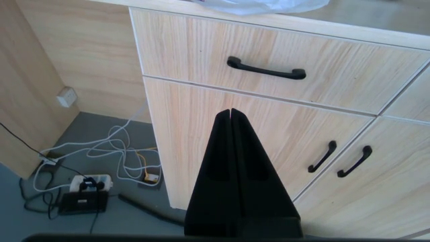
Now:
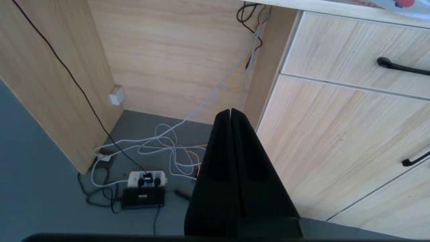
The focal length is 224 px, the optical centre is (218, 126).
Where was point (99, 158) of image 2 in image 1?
[44, 162]
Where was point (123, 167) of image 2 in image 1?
[69, 171]
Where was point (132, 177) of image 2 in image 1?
[75, 181]
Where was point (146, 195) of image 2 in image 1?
[85, 200]
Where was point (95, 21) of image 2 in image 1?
[28, 21]
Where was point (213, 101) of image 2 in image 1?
hidden
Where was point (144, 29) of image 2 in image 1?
[78, 29]
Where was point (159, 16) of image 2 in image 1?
[89, 15]
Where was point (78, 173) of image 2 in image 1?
[20, 178]
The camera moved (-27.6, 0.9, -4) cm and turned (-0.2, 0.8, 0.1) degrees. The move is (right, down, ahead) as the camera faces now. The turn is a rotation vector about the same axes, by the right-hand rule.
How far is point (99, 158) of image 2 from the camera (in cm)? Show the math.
In image 1: (44, 162)
Lens distortion: small
Without the rotation = (44, 162) rotated by (0.2, -0.8, -0.1) degrees = (39, 162)
Disparity in x = 39 − 99 = -60 px
Pixels from centre = 39 − 218 = -179 px
Depth = (focal length × move right − pixels from centre × move ahead) / disparity = (224 × (-27.6) − (-179) × (-4)) / (-60) = (-6182.4 − 716) / (-60) = -6898.4 / (-60) = 115.0 cm
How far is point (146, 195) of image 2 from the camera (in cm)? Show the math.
In image 1: (85, 200)
Lens distortion: small
Without the rotation = (85, 200) rotated by (0.2, -0.8, -0.1) degrees = (81, 200)
Disparity in x = 81 − 146 = -65 px
Pixels from centre = 81 − 218 = -137 px
Depth = (focal length × move right − pixels from centre × move ahead) / disparity = (224 × (-27.6) − (-137) × (-4)) / (-65) = (-6182.4 − 548) / (-65) = -6730.4 / (-65) = 103.5 cm
